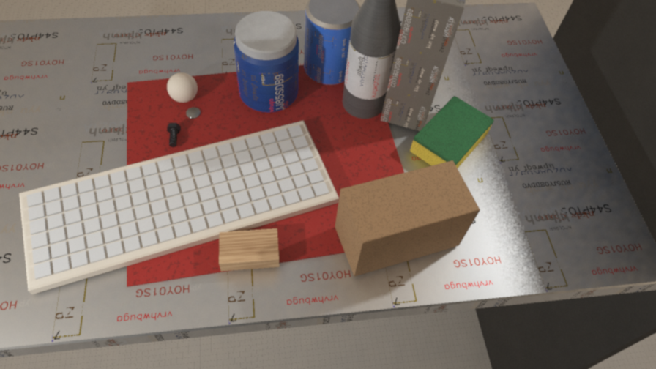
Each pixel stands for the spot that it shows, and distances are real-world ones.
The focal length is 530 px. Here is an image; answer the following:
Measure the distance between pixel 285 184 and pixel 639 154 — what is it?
535 mm

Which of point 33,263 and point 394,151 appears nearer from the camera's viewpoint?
point 33,263

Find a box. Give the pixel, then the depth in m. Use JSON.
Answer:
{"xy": [404, 217], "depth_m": 0.559}

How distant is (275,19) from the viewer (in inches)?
26.57

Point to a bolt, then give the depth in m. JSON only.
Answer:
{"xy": [173, 133], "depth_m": 0.695}

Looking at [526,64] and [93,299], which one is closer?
[93,299]

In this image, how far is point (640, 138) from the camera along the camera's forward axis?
2.589 ft

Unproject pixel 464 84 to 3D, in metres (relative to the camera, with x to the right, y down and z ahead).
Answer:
(0.203, -0.149, 0.793)

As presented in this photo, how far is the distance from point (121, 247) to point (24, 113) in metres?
0.270

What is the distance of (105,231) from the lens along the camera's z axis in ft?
1.992

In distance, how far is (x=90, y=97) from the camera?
737 millimetres

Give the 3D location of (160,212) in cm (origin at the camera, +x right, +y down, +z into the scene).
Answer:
(-19.6, 3.3, 62.6)

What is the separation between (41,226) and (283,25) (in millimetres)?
371

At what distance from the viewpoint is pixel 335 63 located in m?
0.733

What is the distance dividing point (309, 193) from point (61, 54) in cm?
43.5

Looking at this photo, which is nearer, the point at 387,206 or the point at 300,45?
the point at 387,206

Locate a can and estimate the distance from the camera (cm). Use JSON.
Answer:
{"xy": [328, 39], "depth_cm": 69.7}

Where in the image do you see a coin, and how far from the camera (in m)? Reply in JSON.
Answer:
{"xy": [192, 113], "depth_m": 0.727}

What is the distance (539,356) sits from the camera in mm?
1138

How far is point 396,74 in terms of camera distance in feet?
2.177

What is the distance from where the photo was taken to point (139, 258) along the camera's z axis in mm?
599
